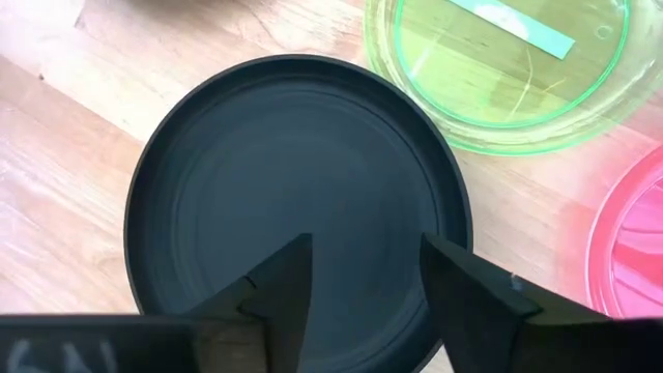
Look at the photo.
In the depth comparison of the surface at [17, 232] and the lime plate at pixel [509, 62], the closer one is the lime plate at pixel [509, 62].
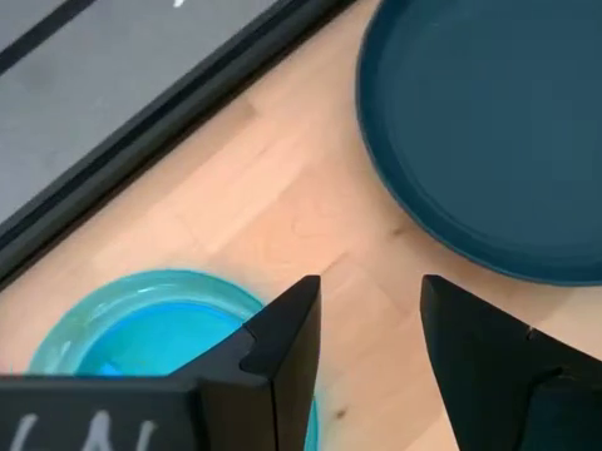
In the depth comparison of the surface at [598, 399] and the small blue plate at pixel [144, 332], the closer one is the surface at [598, 399].
